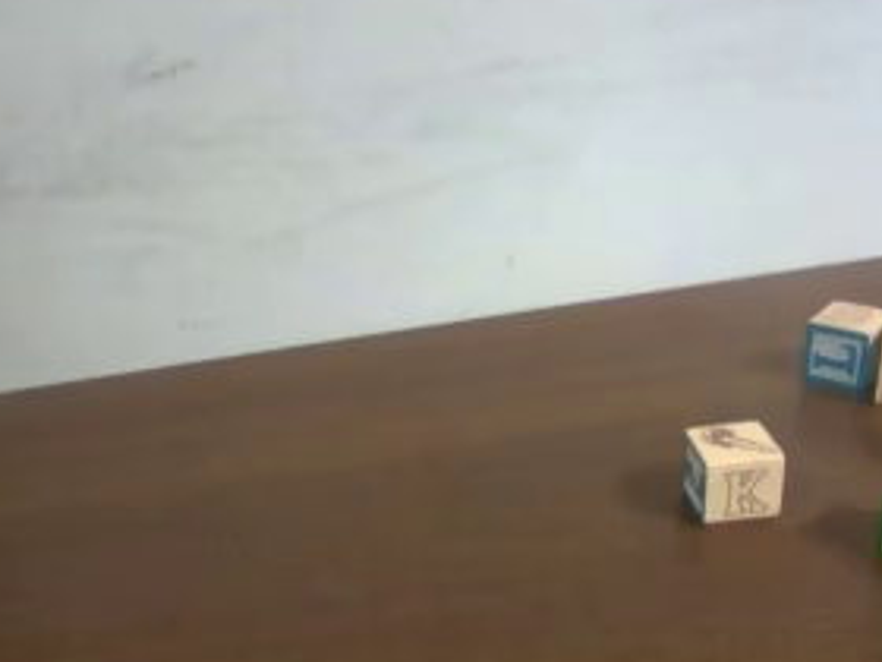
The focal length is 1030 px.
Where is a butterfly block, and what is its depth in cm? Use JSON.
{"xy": [732, 471], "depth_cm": 40.1}
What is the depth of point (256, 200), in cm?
58.7
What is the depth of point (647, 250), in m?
0.614
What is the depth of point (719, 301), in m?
0.601
